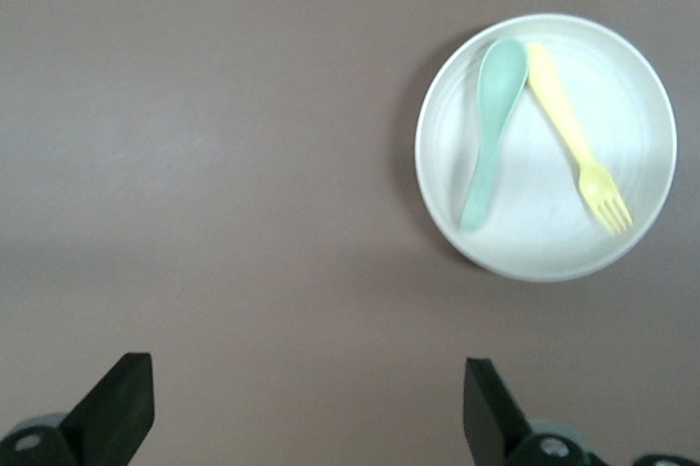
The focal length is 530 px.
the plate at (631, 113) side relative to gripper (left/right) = right
